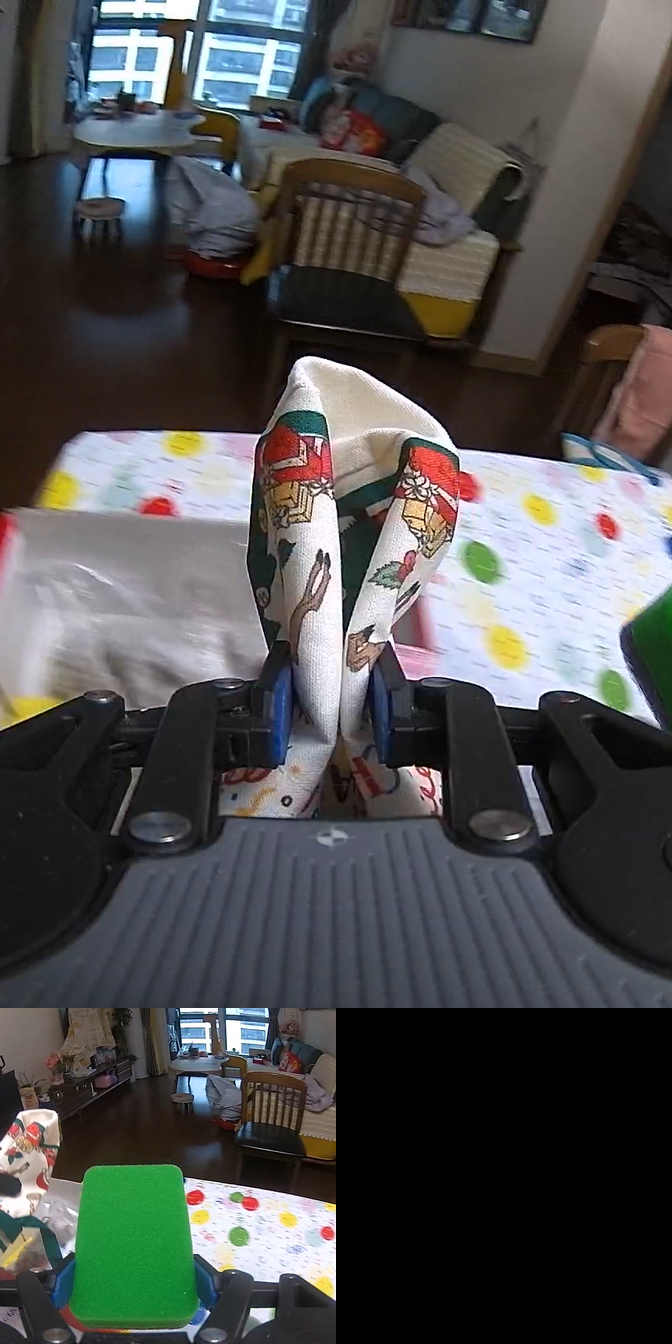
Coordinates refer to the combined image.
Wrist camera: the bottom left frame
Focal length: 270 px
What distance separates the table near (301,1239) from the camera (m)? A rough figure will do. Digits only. 0.46
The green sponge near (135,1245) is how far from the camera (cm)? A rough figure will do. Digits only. 13
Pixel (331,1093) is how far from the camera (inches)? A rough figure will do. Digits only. 62
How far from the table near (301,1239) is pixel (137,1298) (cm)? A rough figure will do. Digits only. 45
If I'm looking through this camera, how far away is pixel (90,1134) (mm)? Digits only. 2711
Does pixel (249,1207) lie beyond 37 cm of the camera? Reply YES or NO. YES.
